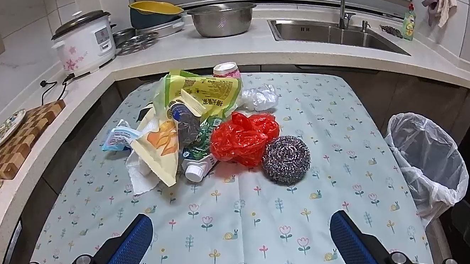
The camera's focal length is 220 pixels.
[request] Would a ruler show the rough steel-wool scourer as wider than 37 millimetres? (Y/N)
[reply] Y
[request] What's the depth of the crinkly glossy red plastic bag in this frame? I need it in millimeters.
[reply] 317 millimetres from the camera.
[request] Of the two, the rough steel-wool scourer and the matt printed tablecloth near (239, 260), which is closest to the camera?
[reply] The matt printed tablecloth is nearer the lens.
